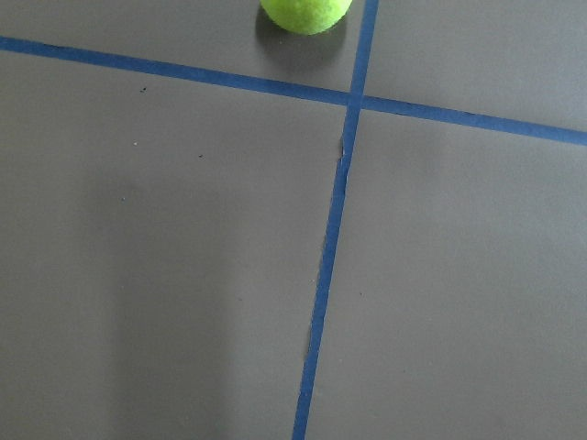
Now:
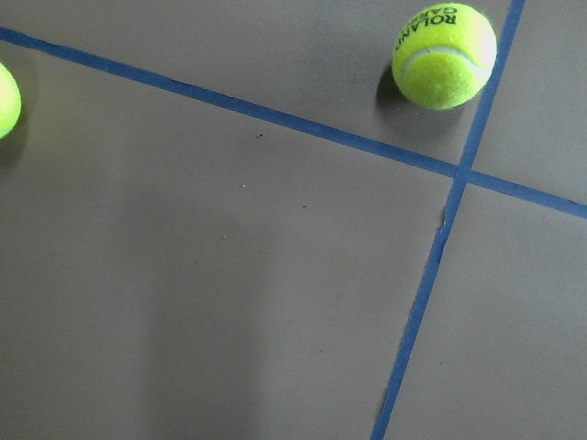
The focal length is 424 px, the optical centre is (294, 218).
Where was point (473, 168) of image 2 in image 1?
[365, 93]
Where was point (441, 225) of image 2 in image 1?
[341, 155]
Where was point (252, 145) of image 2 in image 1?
[137, 100]
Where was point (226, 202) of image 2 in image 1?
[119, 162]
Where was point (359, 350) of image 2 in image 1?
[277, 293]
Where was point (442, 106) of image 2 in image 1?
[314, 29]
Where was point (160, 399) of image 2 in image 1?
[87, 370]
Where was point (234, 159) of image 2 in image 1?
[121, 117]
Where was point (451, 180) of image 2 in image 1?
[345, 108]
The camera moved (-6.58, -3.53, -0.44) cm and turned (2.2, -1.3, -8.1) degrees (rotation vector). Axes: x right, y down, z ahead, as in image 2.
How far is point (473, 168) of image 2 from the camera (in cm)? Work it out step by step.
In image 1: (365, 93)
Lens distortion: small
With the camera's turn undone = (365, 93) rotated by (-2.2, 1.3, 8.1) degrees = (390, 122)
Disparity in x = 390 − 473 = -83 px
Pixels from centre = 390 − 294 = 96 px
Depth = (focal length × move right − pixels from centre × move ahead) ÷ disparity = (424 × (-6.58) − 96 × (-0.44)) ÷ (-83) = (-2789.92 − (-42.24)) ÷ (-83) = -2747.68 ÷ (-83) = 33.1 cm
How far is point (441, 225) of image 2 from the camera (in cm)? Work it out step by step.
In image 1: (341, 155)
Lens distortion: small
With the camera's turn undone = (341, 155) rotated by (-2.2, 1.3, 8.1) degrees = (358, 179)
Disparity in x = 358 − 441 = -83 px
Pixels from centre = 358 − 294 = 64 px
Depth = (focal length × move right − pixels from centre × move ahead) ÷ disparity = (424 × (-6.58) − 64 × (-0.44)) ÷ (-83) = (-2789.92 − (-28.16)) ÷ (-83) = -2761.76 ÷ (-83) = 33.3 cm
